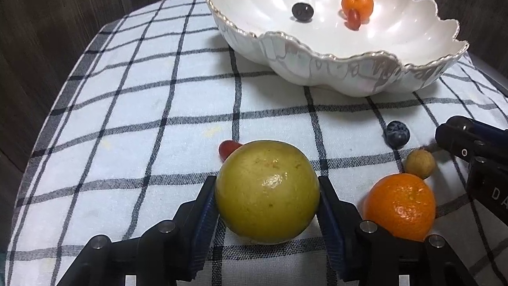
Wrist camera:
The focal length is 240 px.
(1) How wide is the big yellow-green fruit located at (266,185) from the gripper's point of view? In mm, please. Format: JSON
Solution: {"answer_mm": 42}
(2) How much distance lies between the red fruit located at (223,148) and the checked cloth located at (138,121), point to point? In mm, please. Format: JSON
Solution: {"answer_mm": 86}
(3) Along the viewing direction, how far away is the red fruit located at (223,148)? In mm, please. Format: JSON
Solution: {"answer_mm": 157}
